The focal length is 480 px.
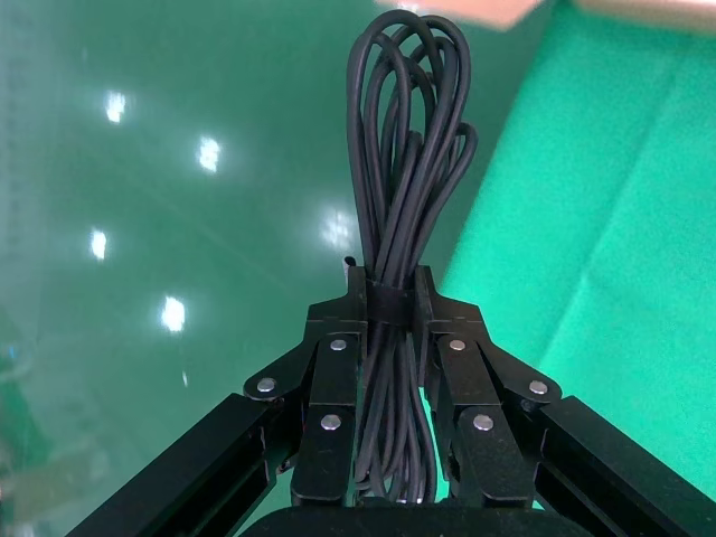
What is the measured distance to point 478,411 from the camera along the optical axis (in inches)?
3.80

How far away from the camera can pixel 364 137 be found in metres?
0.15

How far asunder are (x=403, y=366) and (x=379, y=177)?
0.200ft

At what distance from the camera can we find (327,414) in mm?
95

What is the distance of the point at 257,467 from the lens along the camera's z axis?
0.10 m

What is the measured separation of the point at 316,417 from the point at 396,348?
0.06 m

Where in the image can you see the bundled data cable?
[408, 145]

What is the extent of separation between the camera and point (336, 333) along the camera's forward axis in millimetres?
124

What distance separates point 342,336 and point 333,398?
25 millimetres

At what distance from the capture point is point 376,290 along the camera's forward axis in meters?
0.15

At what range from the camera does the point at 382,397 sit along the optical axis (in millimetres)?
152

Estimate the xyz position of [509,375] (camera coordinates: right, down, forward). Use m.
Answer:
(0.035, 0.025, 0.110)

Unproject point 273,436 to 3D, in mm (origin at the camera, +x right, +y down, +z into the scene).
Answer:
(-18, 36, 101)

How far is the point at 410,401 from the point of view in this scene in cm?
15.3
